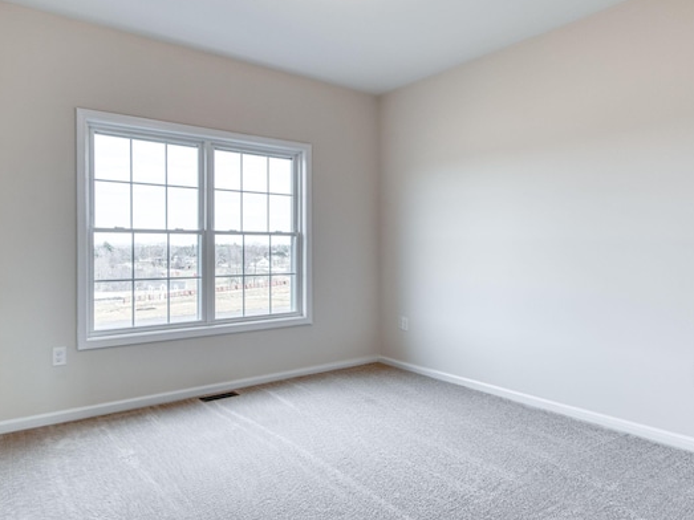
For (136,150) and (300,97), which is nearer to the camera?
(136,150)

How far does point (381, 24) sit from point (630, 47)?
162cm

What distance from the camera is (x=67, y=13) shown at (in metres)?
3.21

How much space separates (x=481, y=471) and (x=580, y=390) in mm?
1209

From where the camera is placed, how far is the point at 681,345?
111 inches

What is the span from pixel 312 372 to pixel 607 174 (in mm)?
2909

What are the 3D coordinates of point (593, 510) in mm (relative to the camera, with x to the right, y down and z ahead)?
(1099, 1113, 2141)

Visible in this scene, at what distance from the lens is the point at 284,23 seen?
3.30 meters

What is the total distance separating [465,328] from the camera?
4.12 m

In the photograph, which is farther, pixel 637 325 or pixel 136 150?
pixel 136 150

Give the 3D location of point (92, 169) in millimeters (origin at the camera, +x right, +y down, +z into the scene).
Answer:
(-1812, -647, 3425)

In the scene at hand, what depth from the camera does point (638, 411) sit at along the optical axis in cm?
299

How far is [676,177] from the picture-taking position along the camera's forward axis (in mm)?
2805

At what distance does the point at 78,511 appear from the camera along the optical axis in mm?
2187

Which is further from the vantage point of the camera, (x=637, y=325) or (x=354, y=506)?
(x=637, y=325)

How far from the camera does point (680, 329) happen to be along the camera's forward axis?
281 cm

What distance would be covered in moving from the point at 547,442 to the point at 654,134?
198 cm

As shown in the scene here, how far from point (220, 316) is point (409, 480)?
2.20 metres

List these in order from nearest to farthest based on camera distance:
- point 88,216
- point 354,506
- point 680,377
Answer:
point 354,506 < point 680,377 < point 88,216

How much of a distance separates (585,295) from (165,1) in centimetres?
336

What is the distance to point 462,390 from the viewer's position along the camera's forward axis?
3.96 m

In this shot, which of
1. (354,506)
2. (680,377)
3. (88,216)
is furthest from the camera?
(88,216)

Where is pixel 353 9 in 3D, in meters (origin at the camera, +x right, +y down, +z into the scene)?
(0.04, -1.64, 3.13)
